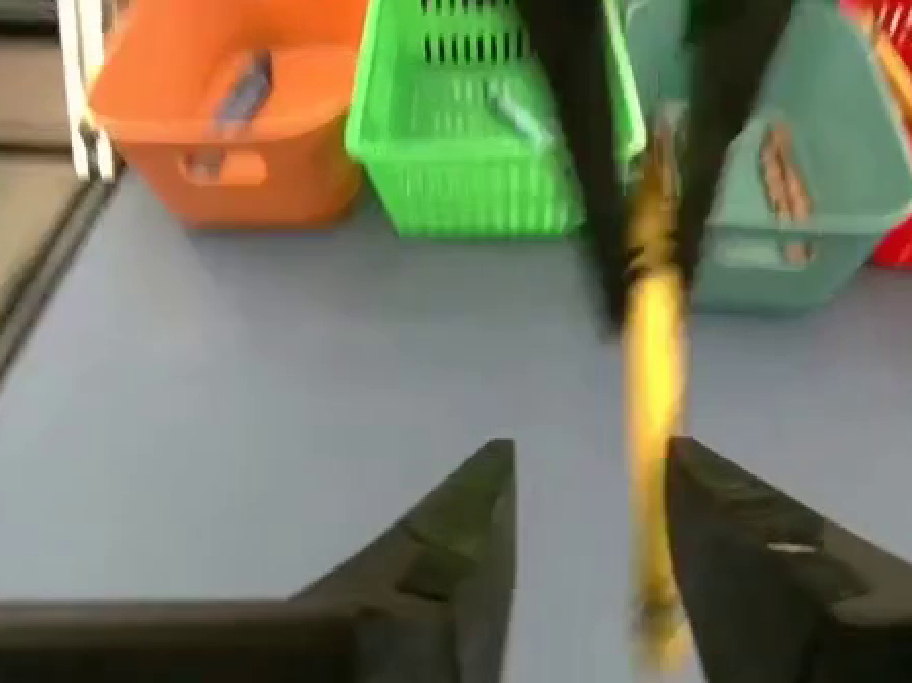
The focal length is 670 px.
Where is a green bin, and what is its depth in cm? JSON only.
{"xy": [823, 88], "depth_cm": 31.1}
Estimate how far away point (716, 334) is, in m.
0.269
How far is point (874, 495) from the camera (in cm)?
23.0
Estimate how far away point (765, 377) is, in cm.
25.8
